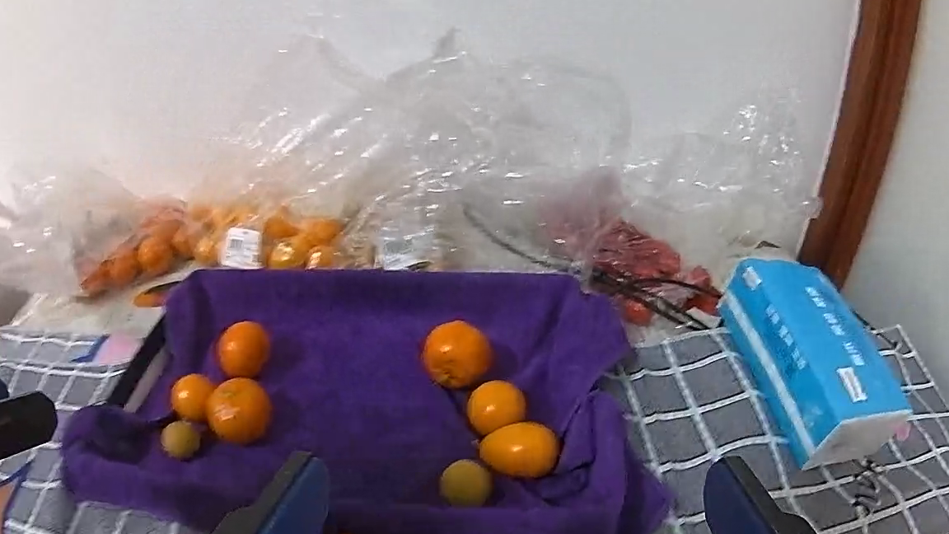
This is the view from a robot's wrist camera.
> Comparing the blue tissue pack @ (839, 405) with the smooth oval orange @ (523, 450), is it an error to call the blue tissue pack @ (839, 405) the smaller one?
Yes.
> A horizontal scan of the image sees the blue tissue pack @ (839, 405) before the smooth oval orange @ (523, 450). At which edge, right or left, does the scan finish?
Left.
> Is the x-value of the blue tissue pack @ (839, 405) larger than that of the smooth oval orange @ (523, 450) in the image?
Yes.
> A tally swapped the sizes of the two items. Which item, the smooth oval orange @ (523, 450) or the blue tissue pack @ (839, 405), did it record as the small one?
The blue tissue pack.
